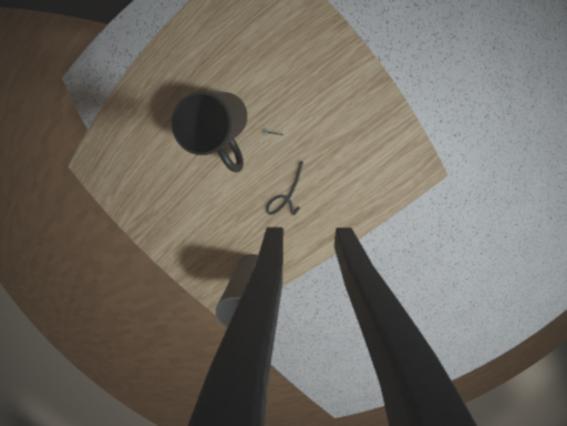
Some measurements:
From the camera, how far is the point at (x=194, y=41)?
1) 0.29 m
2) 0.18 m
1
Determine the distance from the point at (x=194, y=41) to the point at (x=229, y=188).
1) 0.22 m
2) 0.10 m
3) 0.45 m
1
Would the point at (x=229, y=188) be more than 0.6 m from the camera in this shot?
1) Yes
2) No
2
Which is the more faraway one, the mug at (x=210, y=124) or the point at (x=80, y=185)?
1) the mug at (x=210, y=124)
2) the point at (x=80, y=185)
2
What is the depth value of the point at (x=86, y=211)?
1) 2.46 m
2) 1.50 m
2
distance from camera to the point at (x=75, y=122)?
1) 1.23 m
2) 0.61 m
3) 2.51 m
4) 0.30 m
1
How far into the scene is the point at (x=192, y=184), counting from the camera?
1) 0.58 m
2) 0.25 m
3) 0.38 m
3
